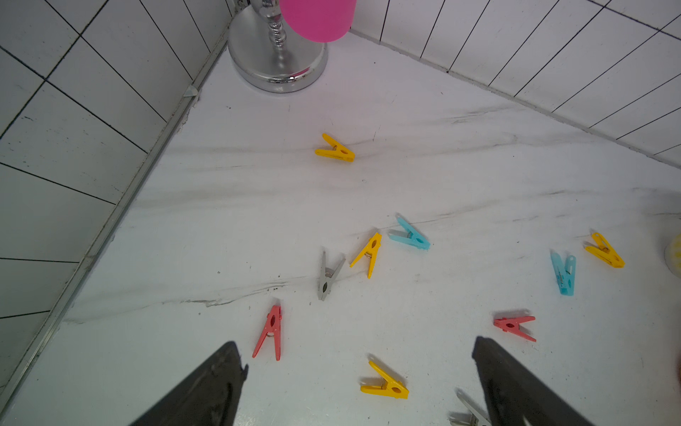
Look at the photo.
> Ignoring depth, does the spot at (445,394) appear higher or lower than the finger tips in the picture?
lower
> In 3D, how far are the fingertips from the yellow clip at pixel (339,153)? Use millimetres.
279 millimetres
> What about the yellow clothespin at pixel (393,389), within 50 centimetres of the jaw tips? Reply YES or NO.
YES
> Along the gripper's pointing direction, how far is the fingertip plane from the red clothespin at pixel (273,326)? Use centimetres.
13.1 centimetres
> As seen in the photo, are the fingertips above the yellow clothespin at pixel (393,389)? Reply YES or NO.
YES
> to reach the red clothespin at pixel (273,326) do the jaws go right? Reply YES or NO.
NO
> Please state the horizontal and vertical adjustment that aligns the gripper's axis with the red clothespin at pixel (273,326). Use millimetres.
90 millimetres left / 148 millimetres down
